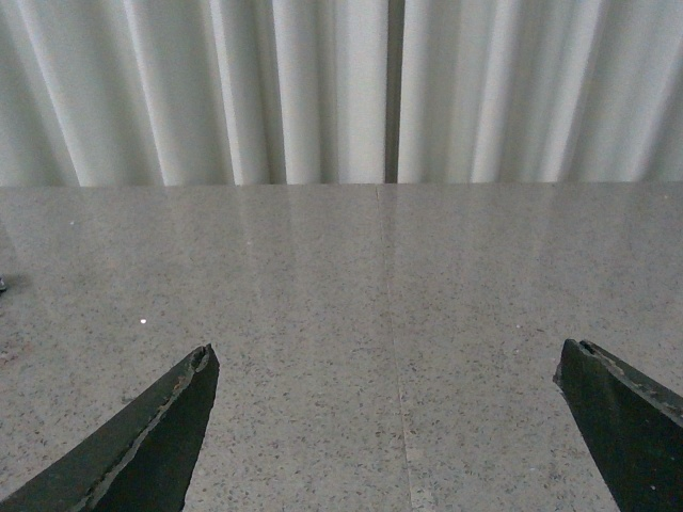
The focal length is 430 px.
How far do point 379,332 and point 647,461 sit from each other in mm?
278

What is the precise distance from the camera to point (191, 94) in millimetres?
630

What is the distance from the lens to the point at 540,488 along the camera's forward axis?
23.6 centimetres

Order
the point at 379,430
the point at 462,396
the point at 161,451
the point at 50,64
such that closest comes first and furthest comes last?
the point at 161,451 → the point at 379,430 → the point at 462,396 → the point at 50,64

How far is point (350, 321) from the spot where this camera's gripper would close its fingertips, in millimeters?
265

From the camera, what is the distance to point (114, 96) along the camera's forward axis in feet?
2.08

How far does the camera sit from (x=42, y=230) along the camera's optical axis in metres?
0.52

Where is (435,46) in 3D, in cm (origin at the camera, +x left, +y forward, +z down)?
(-13.0, 58.2, -29.6)

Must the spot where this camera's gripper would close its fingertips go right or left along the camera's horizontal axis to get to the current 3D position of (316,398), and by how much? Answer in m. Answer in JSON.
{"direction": "left", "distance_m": 0.025}

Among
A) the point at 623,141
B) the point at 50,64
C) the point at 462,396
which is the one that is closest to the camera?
the point at 462,396

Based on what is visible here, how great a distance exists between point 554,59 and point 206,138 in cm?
53.1

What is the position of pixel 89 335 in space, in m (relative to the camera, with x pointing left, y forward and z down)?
(0.210, 0.350, 0.062)

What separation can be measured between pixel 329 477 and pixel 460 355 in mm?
139

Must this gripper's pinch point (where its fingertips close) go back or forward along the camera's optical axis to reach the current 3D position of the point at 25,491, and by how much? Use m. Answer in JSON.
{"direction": "back", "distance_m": 0.041}

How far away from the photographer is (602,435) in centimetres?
8.6

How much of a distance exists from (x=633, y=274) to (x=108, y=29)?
2.370 ft

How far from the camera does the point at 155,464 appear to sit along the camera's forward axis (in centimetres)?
7.3

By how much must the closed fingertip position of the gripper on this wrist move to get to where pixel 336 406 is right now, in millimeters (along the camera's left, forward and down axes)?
(11, 186, 76)

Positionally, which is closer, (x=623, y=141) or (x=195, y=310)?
(x=195, y=310)

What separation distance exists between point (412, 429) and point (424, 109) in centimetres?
48.5

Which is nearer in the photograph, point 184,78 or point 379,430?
point 379,430

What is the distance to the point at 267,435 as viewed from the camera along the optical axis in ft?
0.88

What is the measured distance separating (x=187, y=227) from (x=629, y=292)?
0.48 m

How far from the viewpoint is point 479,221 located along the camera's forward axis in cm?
53.4

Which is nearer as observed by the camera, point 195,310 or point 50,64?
point 195,310

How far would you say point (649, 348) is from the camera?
33.3cm

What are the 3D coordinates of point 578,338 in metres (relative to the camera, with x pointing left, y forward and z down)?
(-0.193, 0.344, 0.063)
